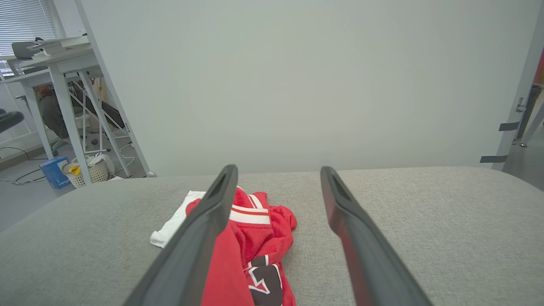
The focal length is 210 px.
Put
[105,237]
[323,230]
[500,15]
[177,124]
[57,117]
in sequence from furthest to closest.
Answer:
1. [57,117]
2. [177,124]
3. [500,15]
4. [105,237]
5. [323,230]

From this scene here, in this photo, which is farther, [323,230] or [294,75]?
[294,75]

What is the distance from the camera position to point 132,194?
432 millimetres

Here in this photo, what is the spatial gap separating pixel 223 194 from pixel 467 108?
2.028ft

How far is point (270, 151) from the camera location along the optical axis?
2.102ft

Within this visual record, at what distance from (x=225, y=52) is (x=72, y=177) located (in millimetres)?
1287

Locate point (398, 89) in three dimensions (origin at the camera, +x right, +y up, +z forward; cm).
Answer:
(29.9, 14.6, 48.5)

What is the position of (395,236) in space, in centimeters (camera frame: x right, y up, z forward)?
(15.3, -10.4, 25.5)

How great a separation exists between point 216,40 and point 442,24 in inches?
19.91

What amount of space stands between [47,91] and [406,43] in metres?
2.641

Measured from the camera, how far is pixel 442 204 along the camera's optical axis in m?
0.297

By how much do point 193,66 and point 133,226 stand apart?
0.437 meters

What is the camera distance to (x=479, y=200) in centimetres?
29.6

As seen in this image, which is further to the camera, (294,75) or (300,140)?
(300,140)

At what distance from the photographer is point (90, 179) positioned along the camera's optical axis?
1.063 m

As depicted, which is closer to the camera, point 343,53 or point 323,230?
point 323,230

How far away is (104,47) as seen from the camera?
0.622 m

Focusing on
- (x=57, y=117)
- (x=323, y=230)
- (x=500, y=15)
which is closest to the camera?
(x=323, y=230)

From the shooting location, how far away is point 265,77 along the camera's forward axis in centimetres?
54.6

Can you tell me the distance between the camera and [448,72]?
0.446 metres

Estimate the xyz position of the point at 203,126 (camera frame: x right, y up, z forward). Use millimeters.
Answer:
(-214, 80, 661)

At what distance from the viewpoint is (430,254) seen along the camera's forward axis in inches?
8.98

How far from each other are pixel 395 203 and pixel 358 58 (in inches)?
13.24
